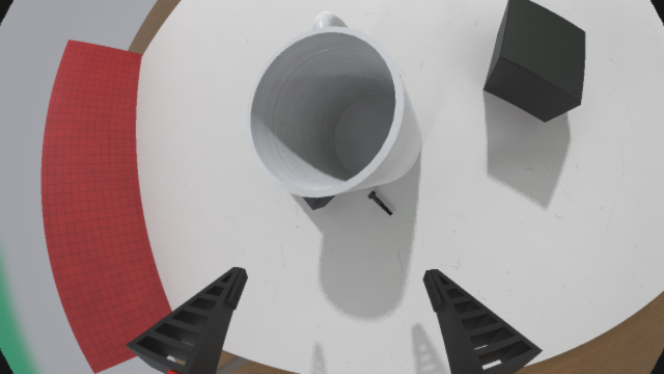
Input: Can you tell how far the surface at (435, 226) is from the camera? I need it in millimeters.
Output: 161
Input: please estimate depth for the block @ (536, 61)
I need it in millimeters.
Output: 76
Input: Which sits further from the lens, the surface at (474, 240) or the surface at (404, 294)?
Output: surface at (404, 294)
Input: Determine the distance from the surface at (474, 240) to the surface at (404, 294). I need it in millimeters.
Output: 74
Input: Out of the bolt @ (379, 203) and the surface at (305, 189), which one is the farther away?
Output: bolt @ (379, 203)
